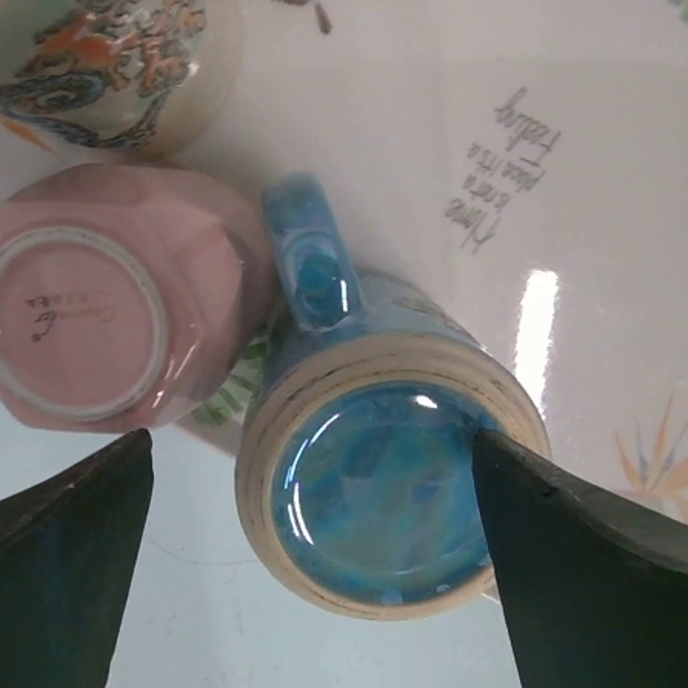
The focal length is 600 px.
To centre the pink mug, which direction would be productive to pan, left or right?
left

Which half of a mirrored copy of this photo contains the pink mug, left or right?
right

